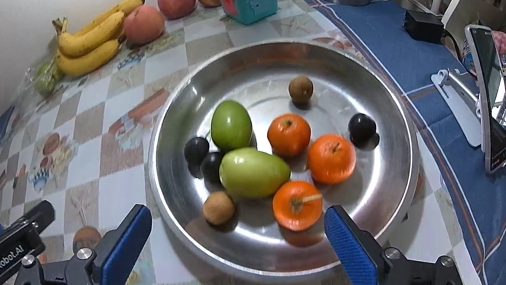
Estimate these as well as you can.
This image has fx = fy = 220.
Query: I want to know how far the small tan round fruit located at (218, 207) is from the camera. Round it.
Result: It's about 16 centimeters away.
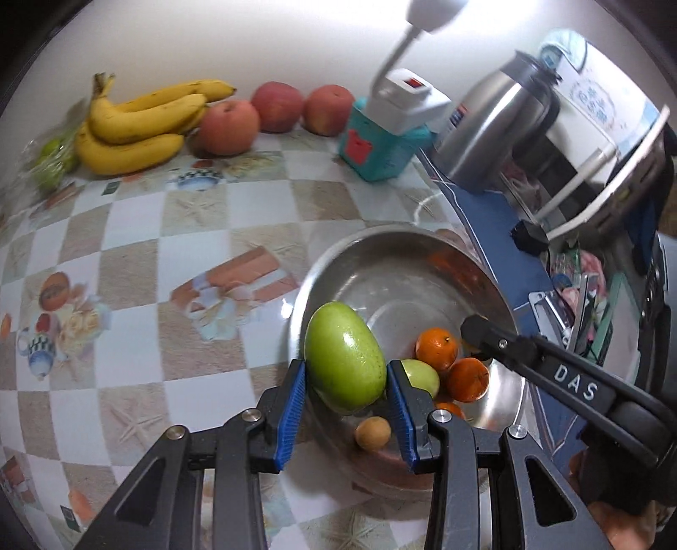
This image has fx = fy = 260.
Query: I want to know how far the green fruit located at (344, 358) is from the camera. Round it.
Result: It's about 11 centimeters away.
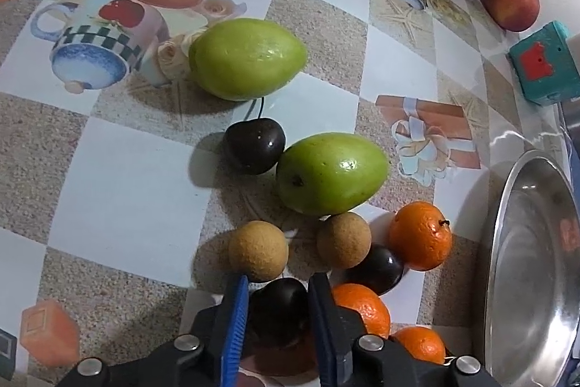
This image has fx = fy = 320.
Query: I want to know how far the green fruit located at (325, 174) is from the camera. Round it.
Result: It's about 13 centimeters away.
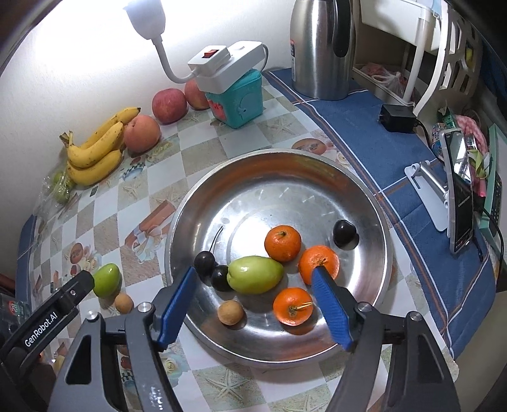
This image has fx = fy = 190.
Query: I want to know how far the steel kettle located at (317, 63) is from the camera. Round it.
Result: It's about 26 centimeters away.
